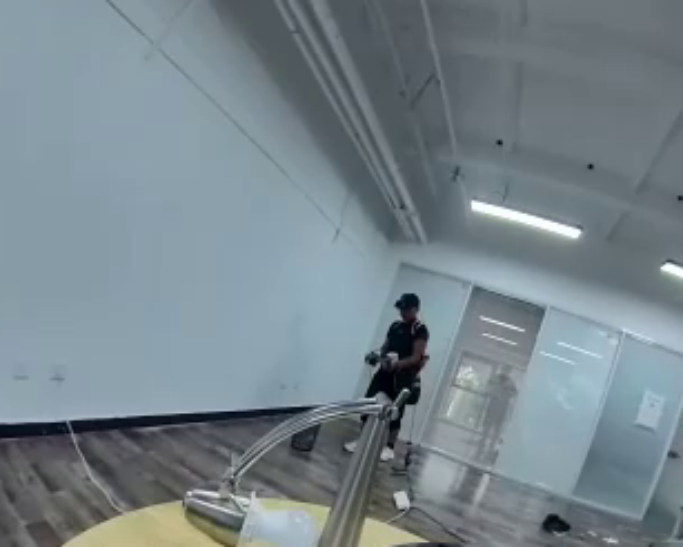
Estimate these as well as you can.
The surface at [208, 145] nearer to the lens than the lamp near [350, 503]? No.
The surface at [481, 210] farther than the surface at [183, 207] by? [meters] 1.29 m.
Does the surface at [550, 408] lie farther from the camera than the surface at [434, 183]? No.
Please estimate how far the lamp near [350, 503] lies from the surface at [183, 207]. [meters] 2.39 m.
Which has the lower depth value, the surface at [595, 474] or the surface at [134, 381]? The surface at [134, 381].
